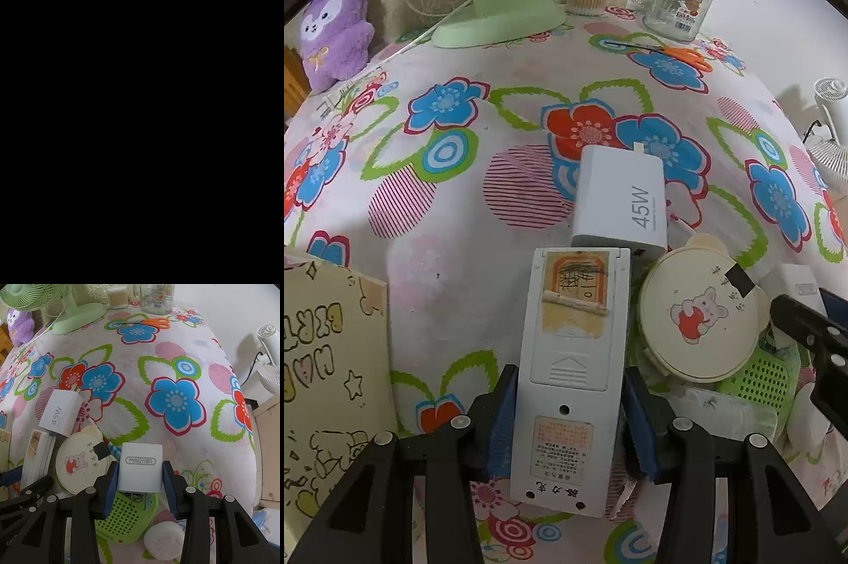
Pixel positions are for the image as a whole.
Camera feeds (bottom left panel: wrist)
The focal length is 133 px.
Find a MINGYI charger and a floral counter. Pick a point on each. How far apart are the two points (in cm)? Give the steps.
MINGYI charger: pixel (140, 468), depth ≈ 11.1 cm
Floral counter: pixel (175, 369), depth ≈ 17.9 cm
Offset across the image ≈ 13.4 cm
Depth offset = 17.9 - 11.1 = 6.8 cm
Straight-line distance = √(offset across the image² + depth offset²) = √(13.4² + 6.8²) = 15.0 cm
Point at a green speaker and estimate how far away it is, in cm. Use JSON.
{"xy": [122, 518], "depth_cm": 12.3}
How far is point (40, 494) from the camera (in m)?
0.102
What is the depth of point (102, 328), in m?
0.221
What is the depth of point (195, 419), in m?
0.157
